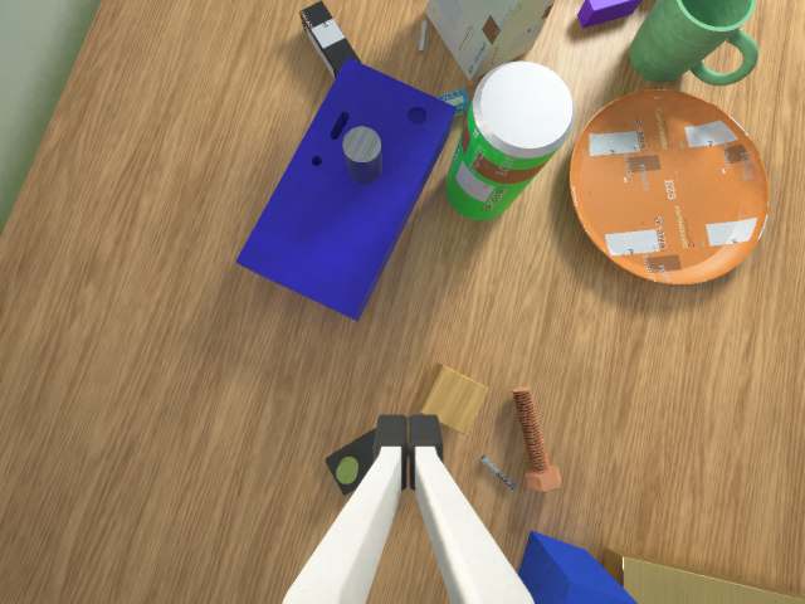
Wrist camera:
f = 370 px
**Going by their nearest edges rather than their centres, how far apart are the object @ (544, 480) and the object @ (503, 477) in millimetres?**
11 mm

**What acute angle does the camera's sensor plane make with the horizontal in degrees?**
7 degrees

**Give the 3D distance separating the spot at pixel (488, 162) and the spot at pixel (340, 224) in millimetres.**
122 mm

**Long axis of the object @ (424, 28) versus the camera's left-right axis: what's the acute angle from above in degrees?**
83 degrees

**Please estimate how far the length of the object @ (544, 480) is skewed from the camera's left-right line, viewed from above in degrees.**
77 degrees

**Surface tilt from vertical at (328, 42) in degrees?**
89 degrees

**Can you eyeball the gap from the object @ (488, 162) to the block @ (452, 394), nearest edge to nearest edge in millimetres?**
136 mm

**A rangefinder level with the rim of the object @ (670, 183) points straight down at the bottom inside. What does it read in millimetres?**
13 mm

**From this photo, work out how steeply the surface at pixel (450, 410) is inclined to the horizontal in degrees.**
0 degrees

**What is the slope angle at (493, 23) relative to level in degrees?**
69 degrees

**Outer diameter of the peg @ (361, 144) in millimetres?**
28 mm

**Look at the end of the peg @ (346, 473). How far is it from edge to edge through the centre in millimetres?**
17 mm

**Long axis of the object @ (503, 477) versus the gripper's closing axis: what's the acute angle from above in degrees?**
43 degrees

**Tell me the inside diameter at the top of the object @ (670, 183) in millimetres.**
186 mm

